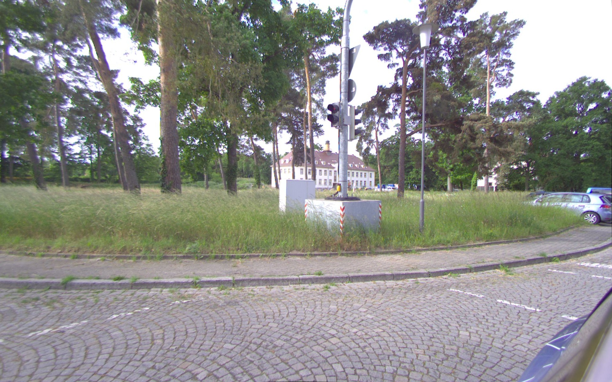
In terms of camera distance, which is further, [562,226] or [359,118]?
[562,226]

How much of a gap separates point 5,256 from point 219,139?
41.2 ft

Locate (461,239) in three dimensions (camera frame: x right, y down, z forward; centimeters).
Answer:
(406, 127, 807)

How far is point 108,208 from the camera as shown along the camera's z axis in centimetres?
854

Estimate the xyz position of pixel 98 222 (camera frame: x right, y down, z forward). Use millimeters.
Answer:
(-4545, 758, 7086)

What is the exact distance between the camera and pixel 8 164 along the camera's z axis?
218 feet

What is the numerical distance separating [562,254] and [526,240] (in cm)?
151

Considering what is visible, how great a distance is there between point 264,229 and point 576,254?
7.49 metres

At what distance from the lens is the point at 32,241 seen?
6.63 metres

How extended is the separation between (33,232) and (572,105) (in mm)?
92765

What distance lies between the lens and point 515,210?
34.0ft

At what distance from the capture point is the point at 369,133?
7365 centimetres

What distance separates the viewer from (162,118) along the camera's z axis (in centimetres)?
1101

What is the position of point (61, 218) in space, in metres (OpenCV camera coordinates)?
(-5.33, 0.67, 7.03)

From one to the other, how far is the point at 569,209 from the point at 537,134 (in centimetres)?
6589

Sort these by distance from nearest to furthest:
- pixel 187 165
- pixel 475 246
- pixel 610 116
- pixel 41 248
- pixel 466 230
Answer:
1. pixel 41 248
2. pixel 475 246
3. pixel 466 230
4. pixel 187 165
5. pixel 610 116

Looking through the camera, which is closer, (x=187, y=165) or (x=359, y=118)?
(x=359, y=118)

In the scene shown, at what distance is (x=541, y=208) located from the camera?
11512mm

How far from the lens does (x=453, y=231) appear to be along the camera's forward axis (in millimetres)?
8505

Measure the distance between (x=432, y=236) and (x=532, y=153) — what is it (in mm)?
70969

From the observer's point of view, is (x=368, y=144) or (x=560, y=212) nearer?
(x=560, y=212)

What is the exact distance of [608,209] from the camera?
560 inches

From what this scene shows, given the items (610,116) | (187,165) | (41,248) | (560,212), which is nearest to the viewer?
(41,248)
